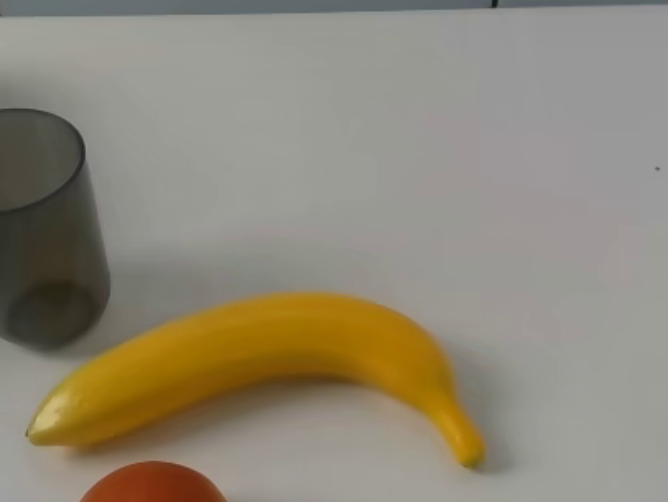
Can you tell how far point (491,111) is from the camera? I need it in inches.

The camera is 23.9 in from point (491,111).

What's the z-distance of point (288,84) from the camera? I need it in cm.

Close to 62.1 cm.

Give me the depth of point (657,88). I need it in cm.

62.5 cm or so.

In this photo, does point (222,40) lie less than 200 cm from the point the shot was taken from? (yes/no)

yes

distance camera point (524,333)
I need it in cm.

49.0 cm.

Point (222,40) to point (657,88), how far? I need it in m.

Around 0.269 m.

